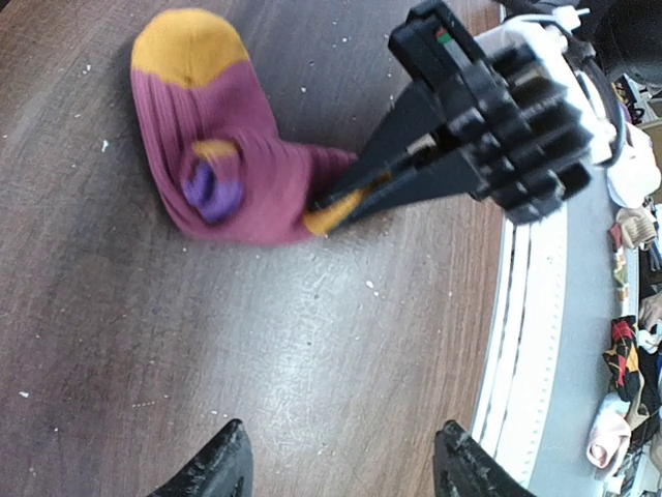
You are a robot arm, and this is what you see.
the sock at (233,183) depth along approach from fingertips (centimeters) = 6.4
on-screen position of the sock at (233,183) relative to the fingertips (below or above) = above
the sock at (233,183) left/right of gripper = left
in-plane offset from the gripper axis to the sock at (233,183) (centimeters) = left: 4.3 and up: 6.1
